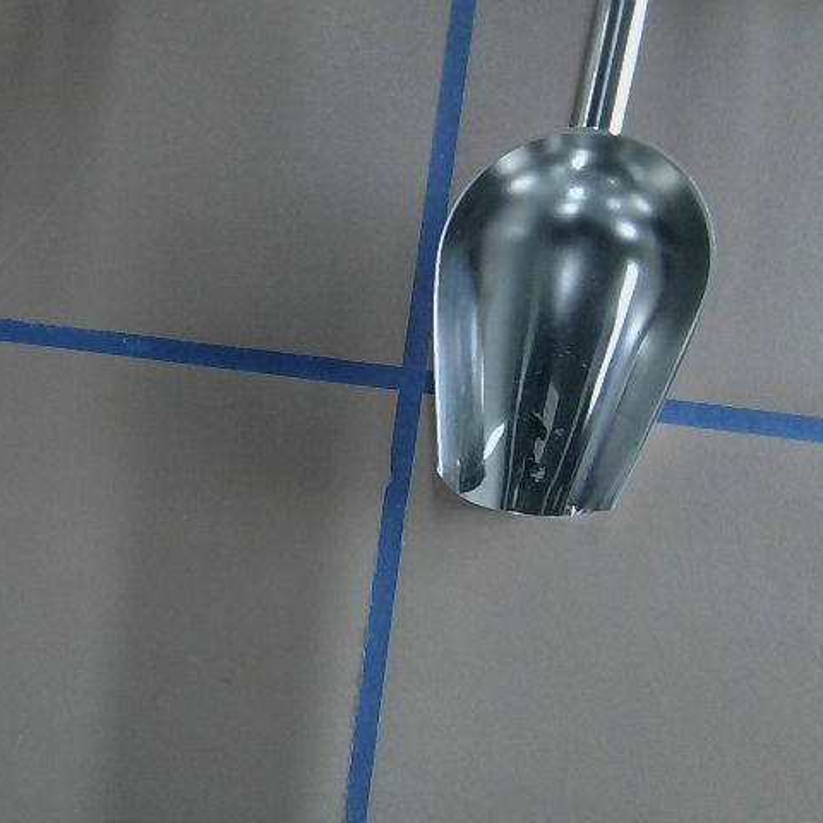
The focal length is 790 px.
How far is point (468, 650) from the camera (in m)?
0.332
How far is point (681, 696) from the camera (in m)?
0.323
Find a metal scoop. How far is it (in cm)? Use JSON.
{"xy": [570, 328], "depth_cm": 29.9}
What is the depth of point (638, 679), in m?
0.325
